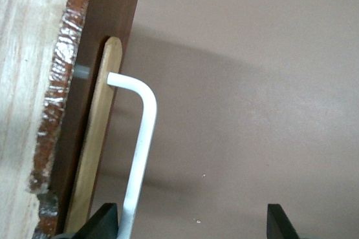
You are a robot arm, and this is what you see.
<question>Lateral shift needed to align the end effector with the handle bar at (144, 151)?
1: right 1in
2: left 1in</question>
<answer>2: left 1in</answer>
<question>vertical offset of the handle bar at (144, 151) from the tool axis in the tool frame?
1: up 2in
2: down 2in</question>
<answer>1: up 2in</answer>
